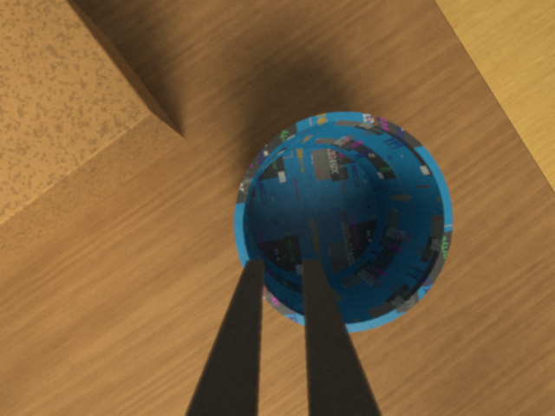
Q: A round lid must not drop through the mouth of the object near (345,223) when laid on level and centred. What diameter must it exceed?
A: 10.8 centimeters
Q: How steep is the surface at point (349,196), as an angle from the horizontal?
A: 0 deg
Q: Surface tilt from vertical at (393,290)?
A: 1 deg
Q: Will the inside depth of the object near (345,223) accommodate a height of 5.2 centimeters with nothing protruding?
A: yes
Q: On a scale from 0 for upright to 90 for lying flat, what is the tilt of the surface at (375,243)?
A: 3 deg
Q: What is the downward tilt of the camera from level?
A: 85 deg
